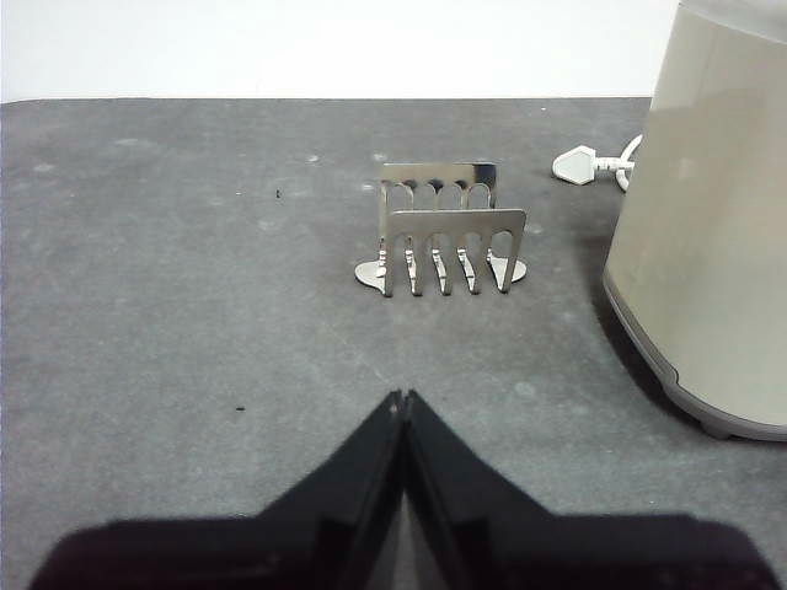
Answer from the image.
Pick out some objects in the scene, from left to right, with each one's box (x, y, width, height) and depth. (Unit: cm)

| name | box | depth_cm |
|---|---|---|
| metal toast rack | [355, 163, 171, 133] | 40.2 |
| white power plug | [552, 135, 90, 56] | 50.5 |
| beige kitchen appliance | [604, 0, 183, 440] | 24.0 |

